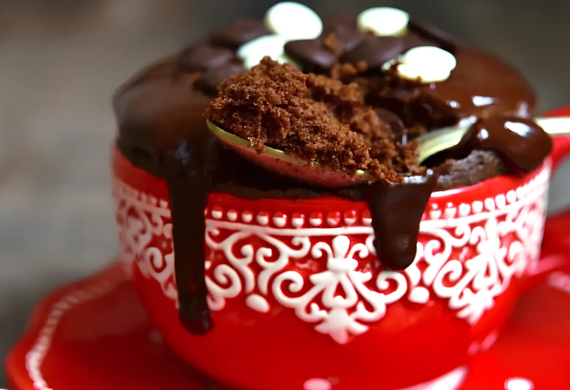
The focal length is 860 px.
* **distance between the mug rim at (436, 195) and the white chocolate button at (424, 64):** 33 millimeters
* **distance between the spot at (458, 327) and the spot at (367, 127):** 49 millimeters
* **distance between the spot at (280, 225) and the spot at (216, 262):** 17 millimeters
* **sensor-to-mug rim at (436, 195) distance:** 176 millimeters
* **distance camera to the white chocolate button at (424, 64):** 192 millimeters
